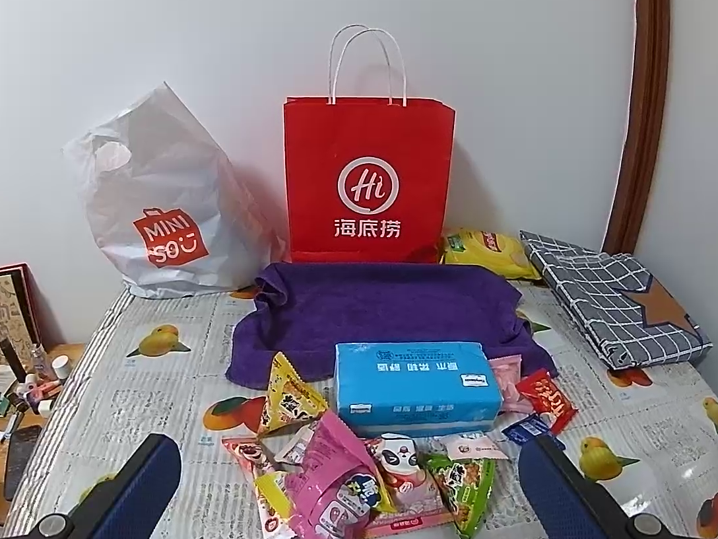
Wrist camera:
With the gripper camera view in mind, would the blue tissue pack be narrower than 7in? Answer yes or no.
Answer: yes
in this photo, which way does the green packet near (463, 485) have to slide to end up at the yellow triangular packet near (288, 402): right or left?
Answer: left
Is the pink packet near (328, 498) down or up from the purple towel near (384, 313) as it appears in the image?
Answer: down
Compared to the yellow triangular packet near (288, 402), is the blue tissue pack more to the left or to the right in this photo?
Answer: right
